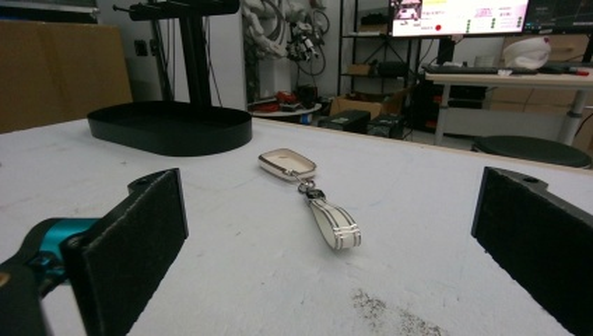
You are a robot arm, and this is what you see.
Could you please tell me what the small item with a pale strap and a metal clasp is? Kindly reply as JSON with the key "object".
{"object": "key fob case with a strap"}
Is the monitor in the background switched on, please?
Yes, it's on.
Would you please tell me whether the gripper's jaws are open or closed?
Open
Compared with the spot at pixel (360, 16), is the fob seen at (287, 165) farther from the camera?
No
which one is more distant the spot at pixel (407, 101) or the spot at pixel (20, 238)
spot at pixel (407, 101)
